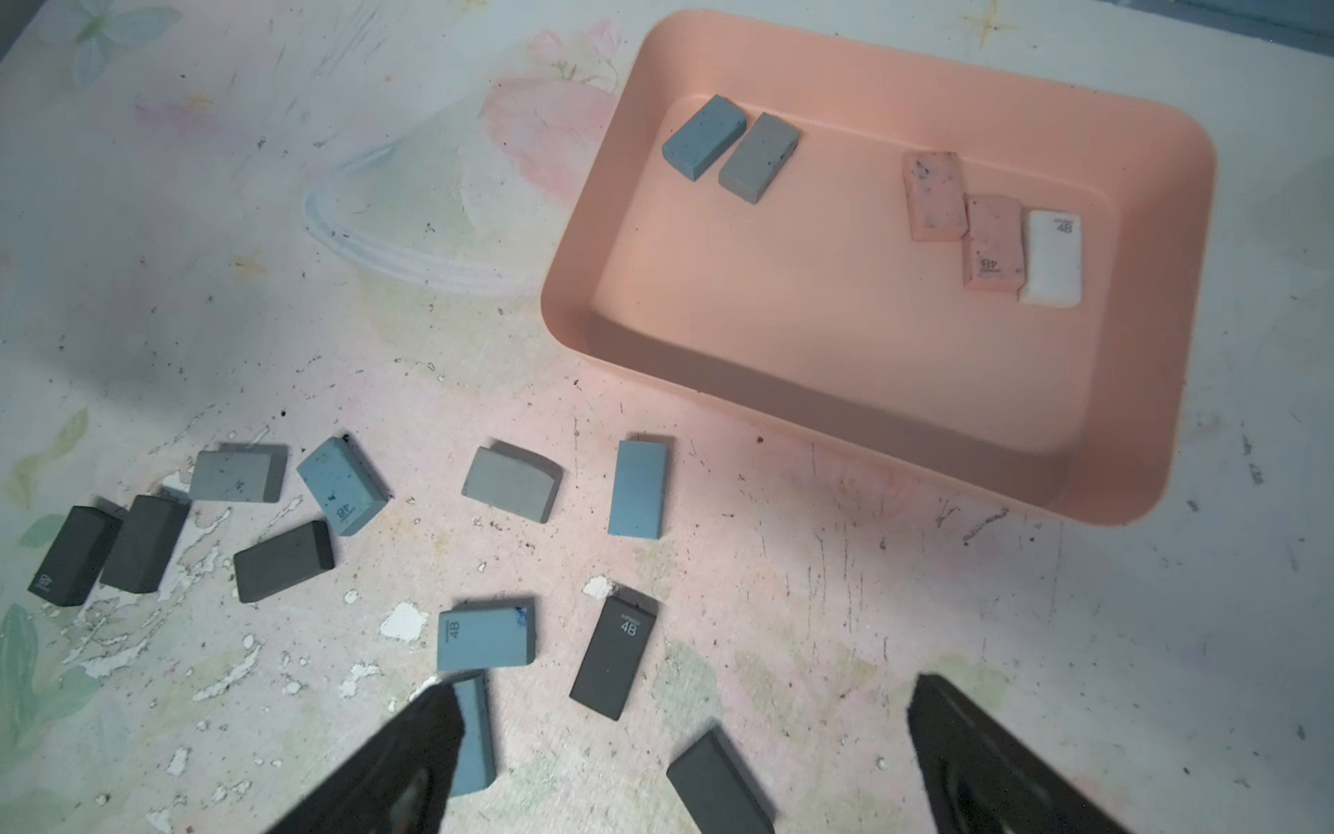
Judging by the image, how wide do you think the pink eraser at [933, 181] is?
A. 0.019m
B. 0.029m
B
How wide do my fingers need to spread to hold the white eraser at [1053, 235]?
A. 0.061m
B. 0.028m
B
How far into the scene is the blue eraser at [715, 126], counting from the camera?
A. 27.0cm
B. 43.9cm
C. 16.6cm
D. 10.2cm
A
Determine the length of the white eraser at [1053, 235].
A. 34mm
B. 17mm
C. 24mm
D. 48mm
D
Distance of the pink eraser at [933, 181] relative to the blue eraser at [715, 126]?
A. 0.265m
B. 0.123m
B
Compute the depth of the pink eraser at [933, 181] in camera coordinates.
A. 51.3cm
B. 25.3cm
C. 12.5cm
B
